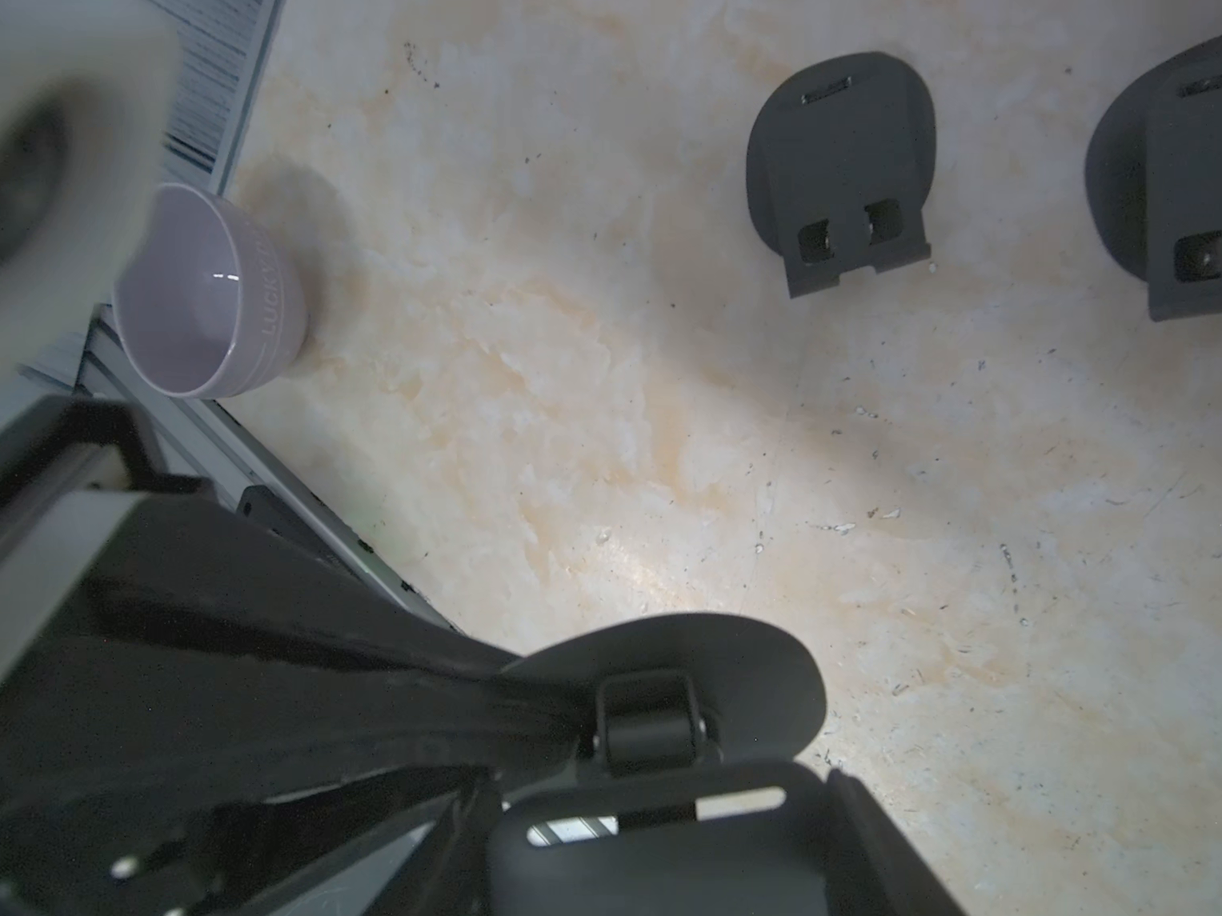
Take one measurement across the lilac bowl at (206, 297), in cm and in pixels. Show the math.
True size ≈ 11.3 cm
Edge pixels: (172, 396), (252, 218)
Size in the image = √((252 - 172)² + (396 - 218)²) = 195 px
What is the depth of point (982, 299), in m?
0.23
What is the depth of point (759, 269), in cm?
26.4
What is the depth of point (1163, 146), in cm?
19.4
